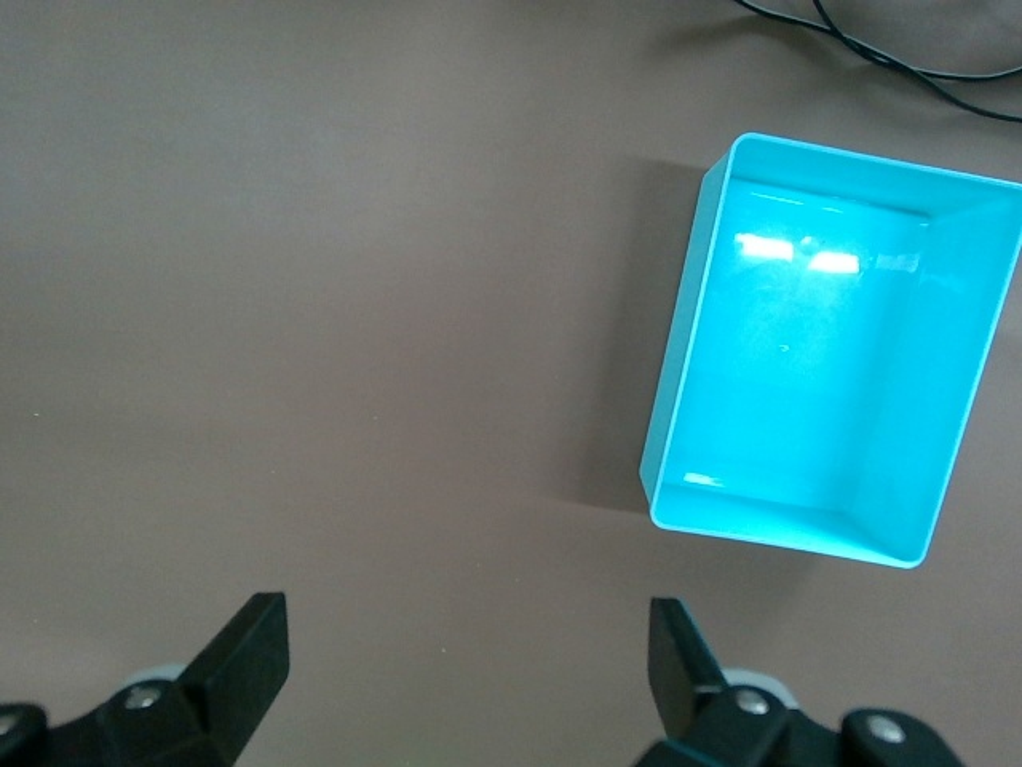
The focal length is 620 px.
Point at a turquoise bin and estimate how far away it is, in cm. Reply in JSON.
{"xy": [847, 278], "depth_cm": 58.1}
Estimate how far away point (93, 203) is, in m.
0.571
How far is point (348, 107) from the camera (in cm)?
55.8
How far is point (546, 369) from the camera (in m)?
0.597
